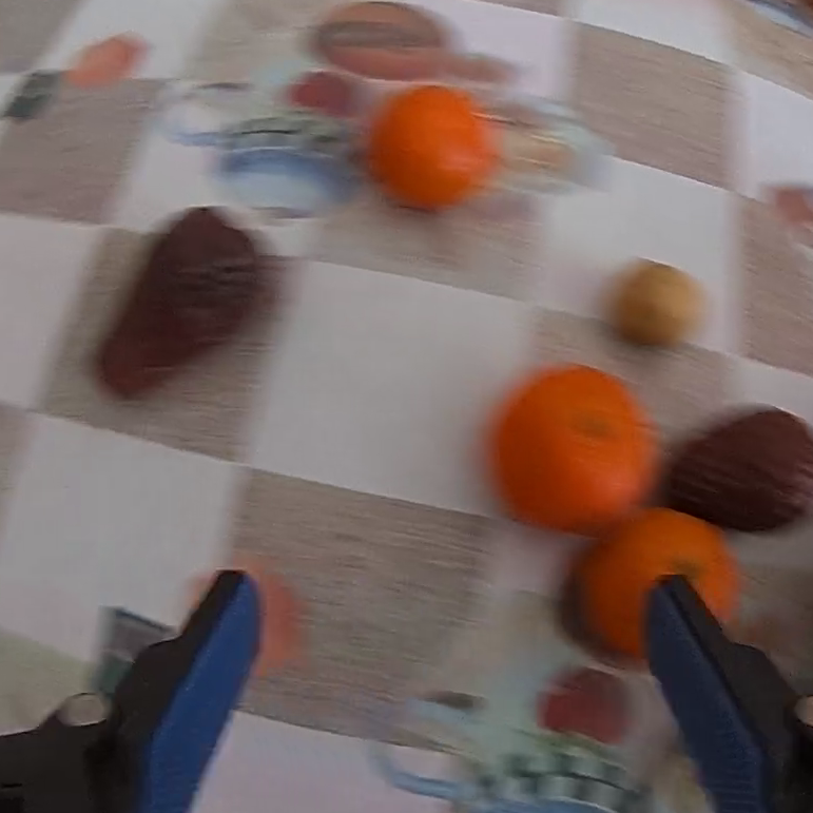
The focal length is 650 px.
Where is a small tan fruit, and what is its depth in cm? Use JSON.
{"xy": [655, 304], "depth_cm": 16.9}
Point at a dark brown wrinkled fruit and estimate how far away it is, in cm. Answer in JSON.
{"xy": [760, 470], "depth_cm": 15.2}
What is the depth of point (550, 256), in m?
0.194
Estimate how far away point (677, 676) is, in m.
0.093
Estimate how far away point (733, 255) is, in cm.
20.0
